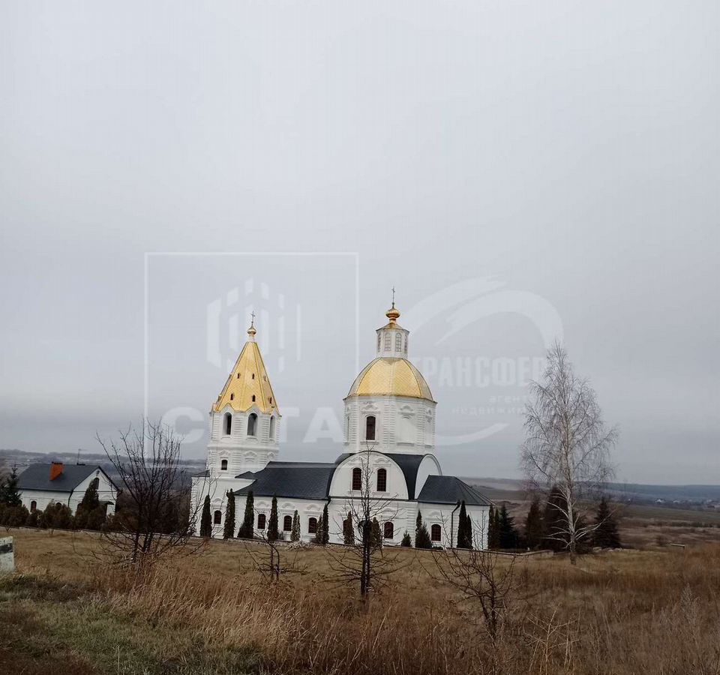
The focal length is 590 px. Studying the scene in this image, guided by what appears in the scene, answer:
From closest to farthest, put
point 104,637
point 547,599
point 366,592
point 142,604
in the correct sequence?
point 104,637 < point 142,604 < point 366,592 < point 547,599

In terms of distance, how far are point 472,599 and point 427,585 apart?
3799 millimetres

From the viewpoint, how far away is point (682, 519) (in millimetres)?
58656

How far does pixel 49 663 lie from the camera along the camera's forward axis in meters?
5.32

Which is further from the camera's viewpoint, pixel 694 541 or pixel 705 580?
pixel 694 541

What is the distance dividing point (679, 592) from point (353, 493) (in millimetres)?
22929

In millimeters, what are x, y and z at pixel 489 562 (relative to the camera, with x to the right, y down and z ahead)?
(1893, 3298, 8586)

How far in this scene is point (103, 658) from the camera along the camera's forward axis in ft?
18.6

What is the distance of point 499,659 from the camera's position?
238 inches

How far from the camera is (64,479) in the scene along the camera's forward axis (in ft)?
153

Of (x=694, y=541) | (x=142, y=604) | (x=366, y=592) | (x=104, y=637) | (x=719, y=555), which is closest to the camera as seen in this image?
(x=104, y=637)

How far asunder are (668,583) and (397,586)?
655 centimetres

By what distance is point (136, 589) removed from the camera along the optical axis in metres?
7.95

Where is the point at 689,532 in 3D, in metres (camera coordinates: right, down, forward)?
(24.93, 14.72, 44.38)

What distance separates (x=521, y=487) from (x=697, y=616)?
2151cm

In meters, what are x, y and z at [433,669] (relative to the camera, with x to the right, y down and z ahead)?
(0.72, 3.27, 5.79)

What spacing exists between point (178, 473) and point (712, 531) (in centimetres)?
4207

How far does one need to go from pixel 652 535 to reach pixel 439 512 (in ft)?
65.8

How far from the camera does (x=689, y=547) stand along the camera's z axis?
28656 millimetres

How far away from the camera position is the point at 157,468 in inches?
546

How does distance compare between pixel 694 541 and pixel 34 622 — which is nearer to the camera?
pixel 34 622

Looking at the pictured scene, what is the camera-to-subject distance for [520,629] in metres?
8.42
